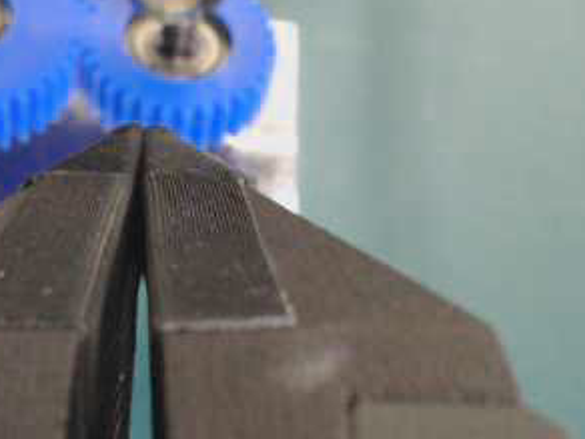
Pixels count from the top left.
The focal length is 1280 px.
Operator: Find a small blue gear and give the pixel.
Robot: (227, 85)
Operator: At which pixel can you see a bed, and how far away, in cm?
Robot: No bed in view, so I can't say.
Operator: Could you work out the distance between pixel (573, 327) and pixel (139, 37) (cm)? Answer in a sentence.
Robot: Taking depth into account, pixel (573, 327) and pixel (139, 37) are 17.4 centimetres apart.
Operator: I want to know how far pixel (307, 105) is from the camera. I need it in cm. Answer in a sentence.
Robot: Relative to the camera, pixel (307, 105) sits at a depth of 47.4 centimetres.
